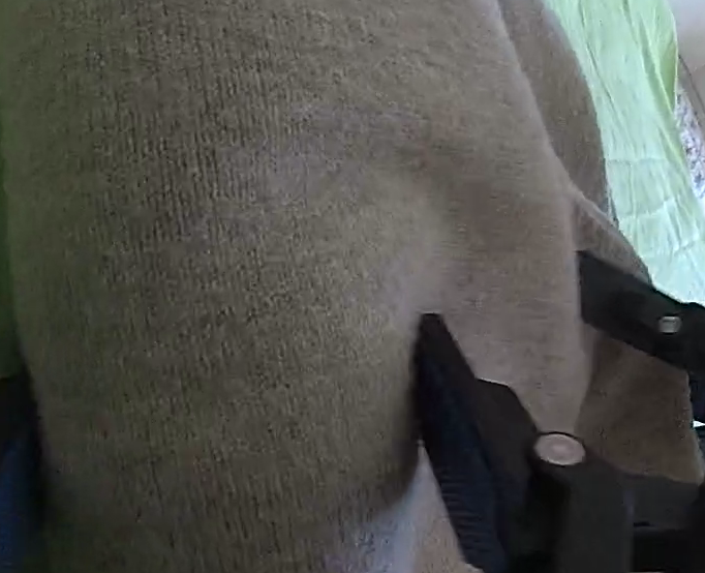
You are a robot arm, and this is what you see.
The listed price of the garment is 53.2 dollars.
Q1. Which is the far one, the surface at (424, 157) or the surface at (277, 267)?
A1. The surface at (424, 157)

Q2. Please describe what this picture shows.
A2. A black gripper is positioned around a piece of brownish-beige knitted fabric, with a light green cloth visible at the upper right.

Q3. I'd like to know the distance between the surface at (277, 267) and the beige knit sweater near (240, 126).
A3. 21 millimetres

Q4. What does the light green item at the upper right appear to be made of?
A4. Thin woven fabric

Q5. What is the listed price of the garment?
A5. 53.2 dollars

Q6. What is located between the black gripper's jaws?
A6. Brown knitted fabric

Q7. Depth of the beige knit sweater near (240, 126) from the viewer?
A7. 90 millimetres

